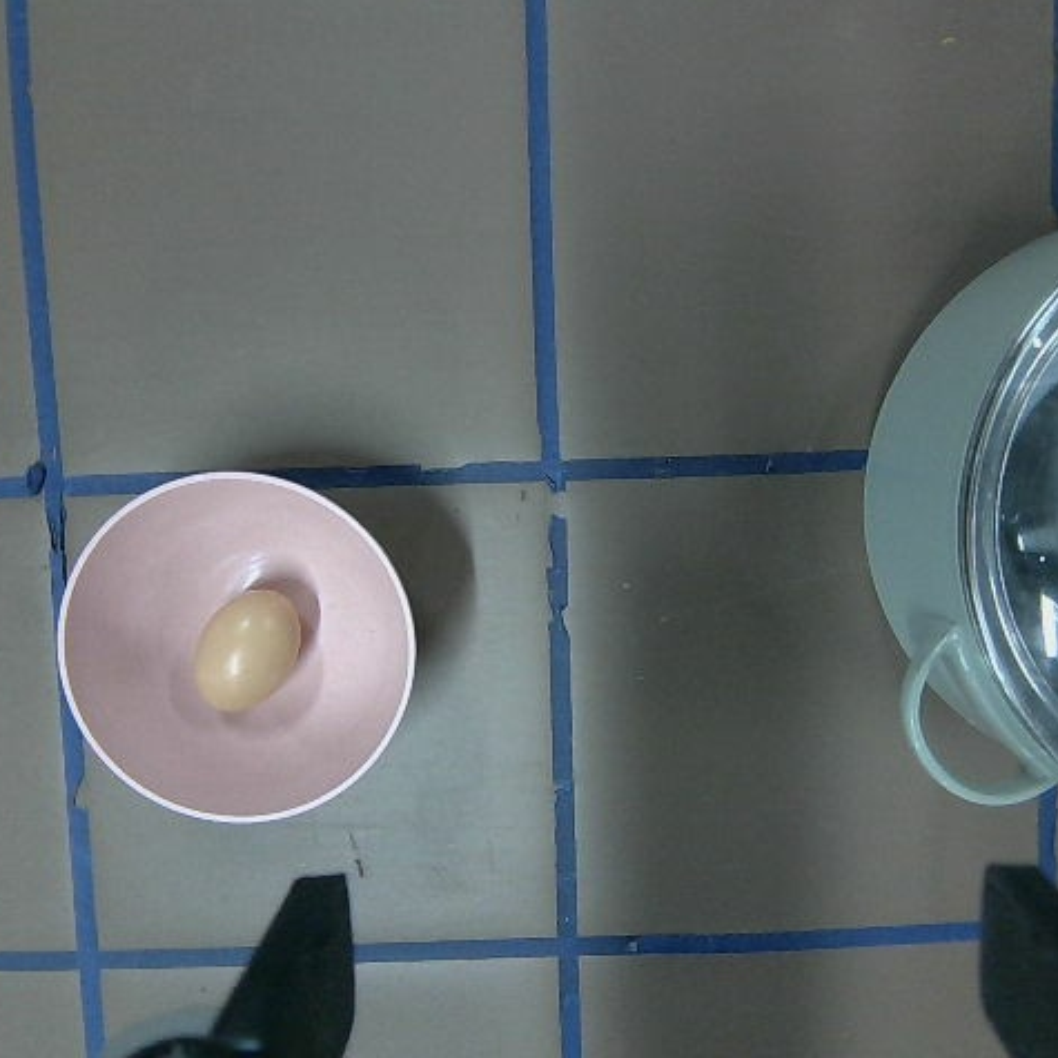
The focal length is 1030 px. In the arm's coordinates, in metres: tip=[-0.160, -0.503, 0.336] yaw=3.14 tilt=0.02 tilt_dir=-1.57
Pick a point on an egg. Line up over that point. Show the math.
Egg: at (246, 653)
Going straight down, the gripper lands at: (604, 584)
Error right in the image ≈ -0.163 m
Error up in the image ≈ -0.025 m
Image right, in the arm's axes = (cos(yaw), sin(yaw)) = (cos(3.14), sin(3.14)) = (-1.000, 0.002)
Image up, in the arm's axes = (-sin(yaw), cos(yaw)) = (-0.002, -1.000)
Move = error right × image right + error up × image up = -0.163 × (-1.000, 0.002) + (-0.025) × (-0.002, -1.000) = (0.163, 0.025) m
New position = tip + move = (-0.160, -0.503) + (0.163, 0.025) = (0.003, -0.478) m
Length of the move = √(0.163² + 0.025²) = 0.165 m
Already lined up (within 0.02 m)? 0.165 ≥ 0.02, so no
